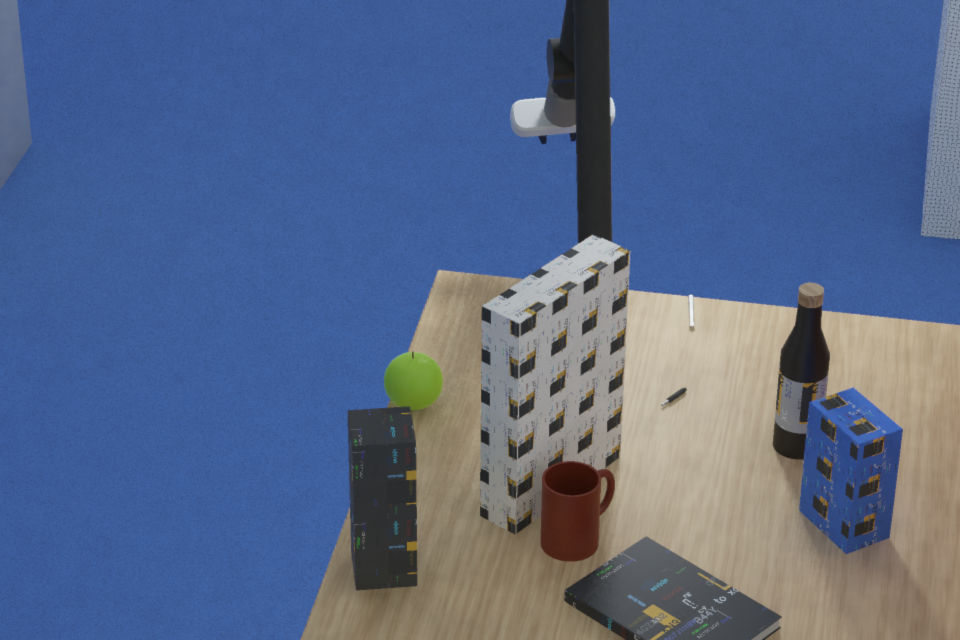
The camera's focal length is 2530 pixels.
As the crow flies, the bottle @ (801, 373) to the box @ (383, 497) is 0.56 m.
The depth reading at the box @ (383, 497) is 2.83 m.
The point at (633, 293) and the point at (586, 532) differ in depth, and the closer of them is the point at (586, 532).
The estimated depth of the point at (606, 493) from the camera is 2.99 m.
